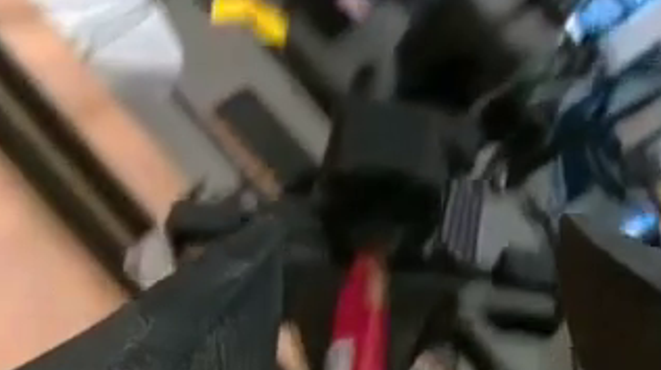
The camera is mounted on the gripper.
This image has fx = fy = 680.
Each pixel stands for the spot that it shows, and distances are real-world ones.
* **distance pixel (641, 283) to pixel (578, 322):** 2 centimeters
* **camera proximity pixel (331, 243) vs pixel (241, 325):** pixel (241, 325)
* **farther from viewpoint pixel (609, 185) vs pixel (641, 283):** pixel (609, 185)
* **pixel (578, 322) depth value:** 10 centimeters
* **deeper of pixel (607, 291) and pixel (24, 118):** pixel (24, 118)
